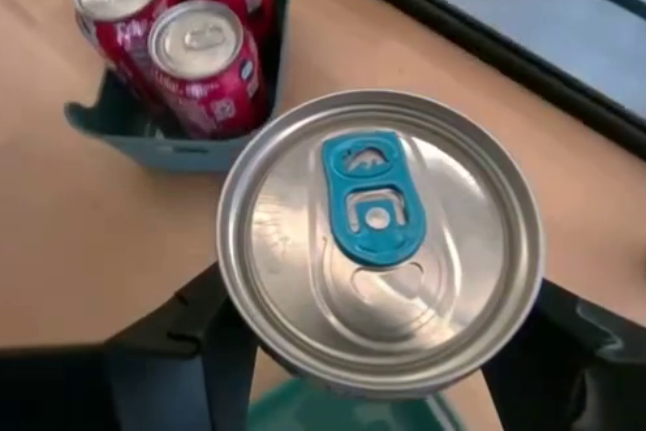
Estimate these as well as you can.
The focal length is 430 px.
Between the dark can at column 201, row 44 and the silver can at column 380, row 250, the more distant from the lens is the dark can.
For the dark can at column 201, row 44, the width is 63 mm.
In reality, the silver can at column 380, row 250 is 57 mm wide.
